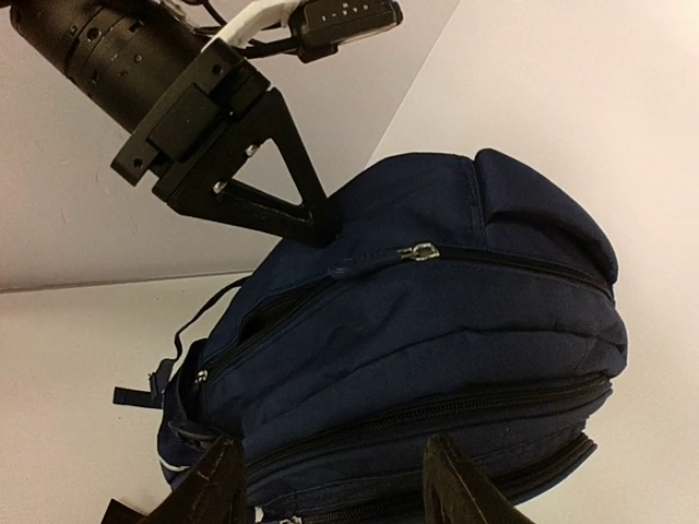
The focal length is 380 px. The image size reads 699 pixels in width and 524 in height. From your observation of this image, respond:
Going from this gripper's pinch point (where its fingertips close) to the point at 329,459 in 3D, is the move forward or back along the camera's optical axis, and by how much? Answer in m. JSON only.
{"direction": "forward", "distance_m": 0.060}

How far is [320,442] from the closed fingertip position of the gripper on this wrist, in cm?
7.2

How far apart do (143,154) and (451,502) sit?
146 millimetres

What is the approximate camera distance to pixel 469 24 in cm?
54.4

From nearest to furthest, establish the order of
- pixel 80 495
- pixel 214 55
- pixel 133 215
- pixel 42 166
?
pixel 214 55
pixel 80 495
pixel 42 166
pixel 133 215

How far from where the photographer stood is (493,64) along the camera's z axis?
0.52 m

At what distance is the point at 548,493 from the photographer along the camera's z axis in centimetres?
47.0

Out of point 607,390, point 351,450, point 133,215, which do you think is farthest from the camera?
point 133,215

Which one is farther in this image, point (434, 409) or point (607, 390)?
point (607, 390)

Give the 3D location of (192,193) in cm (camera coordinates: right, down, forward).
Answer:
(-6.3, -2.9, 15.0)

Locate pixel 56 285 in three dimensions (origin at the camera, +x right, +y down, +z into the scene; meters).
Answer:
(-0.458, 0.036, 0.484)

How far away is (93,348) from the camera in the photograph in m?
0.43

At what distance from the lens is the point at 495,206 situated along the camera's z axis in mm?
180

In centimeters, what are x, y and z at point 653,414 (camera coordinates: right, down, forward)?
(43.3, 21.0, 36.8)

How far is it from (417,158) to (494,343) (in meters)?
0.11

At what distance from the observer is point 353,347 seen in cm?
17.1

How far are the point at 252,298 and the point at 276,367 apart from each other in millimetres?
44

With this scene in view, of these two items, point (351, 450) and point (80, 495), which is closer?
point (351, 450)

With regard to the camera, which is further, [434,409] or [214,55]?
[434,409]

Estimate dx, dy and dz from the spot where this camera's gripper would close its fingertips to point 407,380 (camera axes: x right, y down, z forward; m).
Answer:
(0.027, 0.000, 0.064)

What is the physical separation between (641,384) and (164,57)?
23.88 inches

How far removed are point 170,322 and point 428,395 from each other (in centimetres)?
48.3

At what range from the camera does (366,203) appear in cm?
20.5

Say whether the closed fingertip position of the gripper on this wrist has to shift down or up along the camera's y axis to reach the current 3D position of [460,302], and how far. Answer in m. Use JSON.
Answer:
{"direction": "up", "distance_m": 0.033}

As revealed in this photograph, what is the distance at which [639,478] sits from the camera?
1.208ft

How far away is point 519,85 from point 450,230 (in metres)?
0.47

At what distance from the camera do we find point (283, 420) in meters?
0.17
